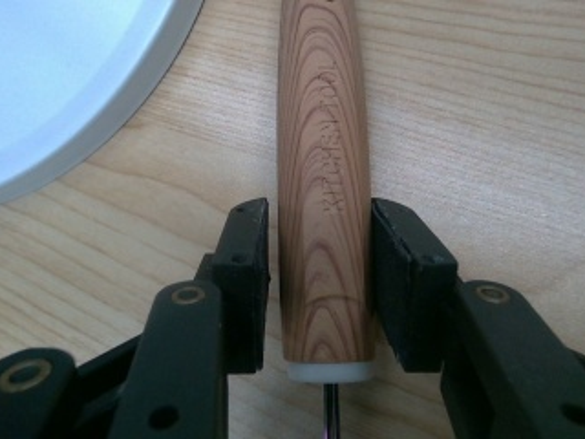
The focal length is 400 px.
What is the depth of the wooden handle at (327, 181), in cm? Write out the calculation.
Physical size ≈ 2.0 cm
Endpoints: (278, 182), (367, 181)
Apparent size = √((367 - 278)² + (182 - 181)²) = 89 px
Depth = focal length × physical size / apparent size = 400 × 2.0 / 89 = 9.0 cm
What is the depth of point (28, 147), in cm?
12.7
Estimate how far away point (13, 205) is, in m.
0.14
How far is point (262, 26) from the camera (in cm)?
12.5
